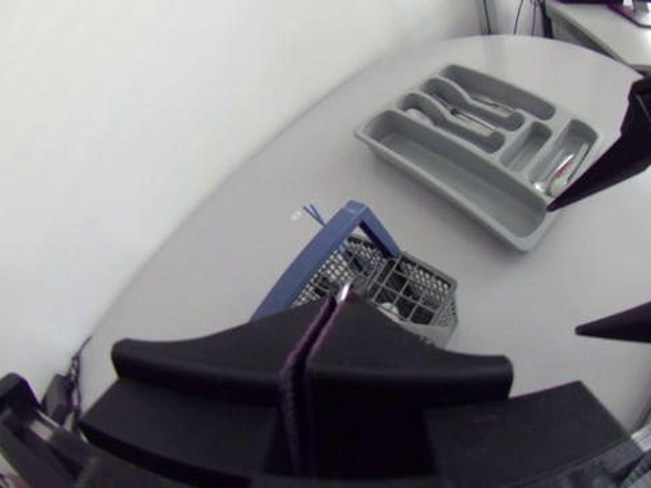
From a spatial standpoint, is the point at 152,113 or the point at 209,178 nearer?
the point at 152,113

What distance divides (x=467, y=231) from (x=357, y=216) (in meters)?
0.25

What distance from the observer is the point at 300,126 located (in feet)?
2.35

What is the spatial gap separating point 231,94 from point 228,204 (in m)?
0.25

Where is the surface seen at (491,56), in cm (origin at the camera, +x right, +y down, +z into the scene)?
(41.0, -46.6, 58.0)

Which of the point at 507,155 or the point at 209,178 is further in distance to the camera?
the point at 209,178

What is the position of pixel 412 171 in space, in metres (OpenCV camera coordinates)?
(0.128, -0.106, 0.430)

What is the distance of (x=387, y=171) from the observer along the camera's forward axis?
1.697 ft

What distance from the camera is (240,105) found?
25.61 inches

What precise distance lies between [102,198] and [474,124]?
791 mm

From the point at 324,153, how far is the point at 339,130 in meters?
0.07

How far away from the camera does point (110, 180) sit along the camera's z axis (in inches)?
21.92

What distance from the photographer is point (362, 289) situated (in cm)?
28.4

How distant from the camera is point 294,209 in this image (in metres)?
0.56

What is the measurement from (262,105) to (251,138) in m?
0.09

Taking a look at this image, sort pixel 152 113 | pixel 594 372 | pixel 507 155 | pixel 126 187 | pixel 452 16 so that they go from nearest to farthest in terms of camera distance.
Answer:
pixel 594 372 < pixel 507 155 < pixel 152 113 < pixel 126 187 < pixel 452 16

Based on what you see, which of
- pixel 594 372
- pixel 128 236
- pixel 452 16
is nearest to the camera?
pixel 594 372

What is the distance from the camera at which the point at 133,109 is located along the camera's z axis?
1.671 feet

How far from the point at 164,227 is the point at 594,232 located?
34.21 inches

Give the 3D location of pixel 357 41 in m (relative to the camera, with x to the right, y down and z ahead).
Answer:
(0.079, -0.554, 0.709)

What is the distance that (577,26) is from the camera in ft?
1.80

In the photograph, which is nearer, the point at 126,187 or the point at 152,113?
the point at 152,113

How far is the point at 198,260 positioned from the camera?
61.2 cm
